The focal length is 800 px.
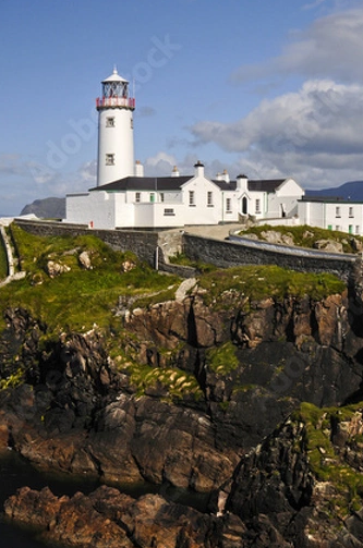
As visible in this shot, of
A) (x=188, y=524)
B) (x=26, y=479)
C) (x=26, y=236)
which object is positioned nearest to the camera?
(x=188, y=524)

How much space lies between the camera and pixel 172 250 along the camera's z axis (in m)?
62.8

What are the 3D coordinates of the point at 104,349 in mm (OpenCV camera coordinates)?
(-4764, 4630, 49431)

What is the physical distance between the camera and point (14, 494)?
134ft

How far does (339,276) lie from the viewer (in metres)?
49.9

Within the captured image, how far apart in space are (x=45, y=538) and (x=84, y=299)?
22.2 metres

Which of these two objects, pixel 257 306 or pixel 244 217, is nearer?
pixel 257 306

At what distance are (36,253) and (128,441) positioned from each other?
2666 centimetres

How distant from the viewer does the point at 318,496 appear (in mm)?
33121

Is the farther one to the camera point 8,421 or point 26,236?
point 26,236

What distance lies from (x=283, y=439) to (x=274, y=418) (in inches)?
314

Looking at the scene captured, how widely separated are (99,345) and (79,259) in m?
14.7

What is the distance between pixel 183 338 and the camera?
50.6 metres

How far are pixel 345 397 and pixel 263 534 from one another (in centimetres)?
1446

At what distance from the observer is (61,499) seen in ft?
124

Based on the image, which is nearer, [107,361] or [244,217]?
[107,361]

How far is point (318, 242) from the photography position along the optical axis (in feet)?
207

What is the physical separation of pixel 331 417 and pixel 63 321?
22.1 m

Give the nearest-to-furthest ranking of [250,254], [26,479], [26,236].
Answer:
[26,479], [250,254], [26,236]

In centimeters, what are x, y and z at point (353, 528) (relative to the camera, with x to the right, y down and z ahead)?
(689, 1020, 3212)

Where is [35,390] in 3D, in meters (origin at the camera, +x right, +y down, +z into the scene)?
(-9.29, 7.42, 51.06)

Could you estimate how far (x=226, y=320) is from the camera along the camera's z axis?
4969 centimetres

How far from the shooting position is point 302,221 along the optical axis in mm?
73382
